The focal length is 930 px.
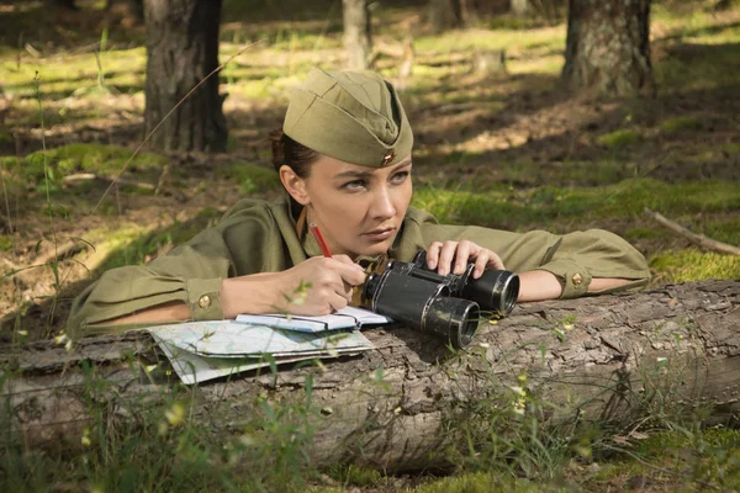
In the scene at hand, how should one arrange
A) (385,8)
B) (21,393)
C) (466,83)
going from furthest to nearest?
(385,8) > (466,83) > (21,393)

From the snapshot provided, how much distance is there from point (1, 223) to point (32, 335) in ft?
6.33

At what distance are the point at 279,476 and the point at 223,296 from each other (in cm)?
92

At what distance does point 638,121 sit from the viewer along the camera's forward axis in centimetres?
1061

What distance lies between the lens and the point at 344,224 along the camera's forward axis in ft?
12.7

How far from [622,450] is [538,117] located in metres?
8.43

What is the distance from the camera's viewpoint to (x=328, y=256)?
140 inches

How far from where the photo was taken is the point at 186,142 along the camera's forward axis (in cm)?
920

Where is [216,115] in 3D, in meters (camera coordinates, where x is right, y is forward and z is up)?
(-1.55, 9.31, 1.32)

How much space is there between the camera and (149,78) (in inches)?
357

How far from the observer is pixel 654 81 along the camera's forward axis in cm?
1151

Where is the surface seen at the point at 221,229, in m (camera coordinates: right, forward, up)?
(-0.65, 4.07, 0.07)

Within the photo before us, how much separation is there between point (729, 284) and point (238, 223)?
2153mm

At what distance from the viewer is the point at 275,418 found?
2.69m

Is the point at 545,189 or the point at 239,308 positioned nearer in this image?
the point at 239,308

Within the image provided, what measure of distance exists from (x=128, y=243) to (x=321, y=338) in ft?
12.3

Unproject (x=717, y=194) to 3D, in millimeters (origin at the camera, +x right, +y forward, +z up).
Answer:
(2784, 7418, 420)

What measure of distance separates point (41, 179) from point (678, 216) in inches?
207

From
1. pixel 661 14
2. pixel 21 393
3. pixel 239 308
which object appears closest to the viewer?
pixel 21 393

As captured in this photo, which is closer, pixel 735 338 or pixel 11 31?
pixel 735 338

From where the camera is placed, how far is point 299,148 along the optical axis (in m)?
3.99

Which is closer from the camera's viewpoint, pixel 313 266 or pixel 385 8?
pixel 313 266

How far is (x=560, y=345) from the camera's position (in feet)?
11.7
